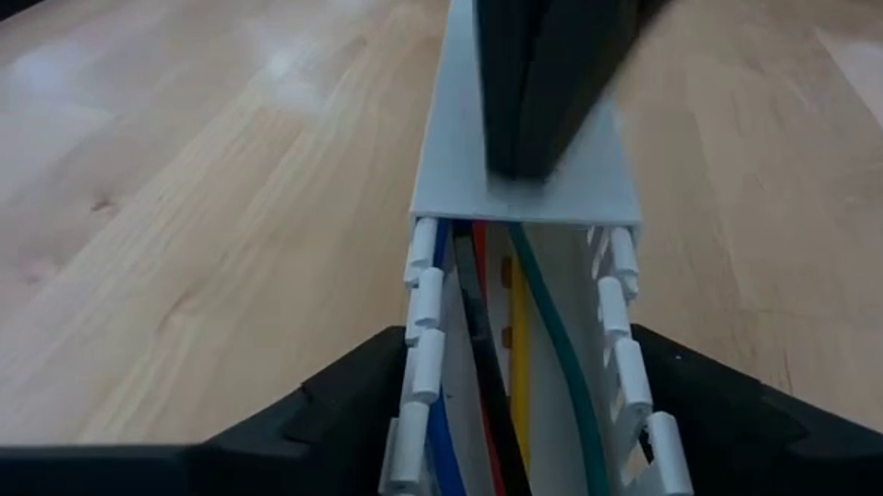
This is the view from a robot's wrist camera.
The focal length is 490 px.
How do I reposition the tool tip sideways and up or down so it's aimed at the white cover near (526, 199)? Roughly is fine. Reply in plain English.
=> The move is 0 cm to the right and 3 cm up.
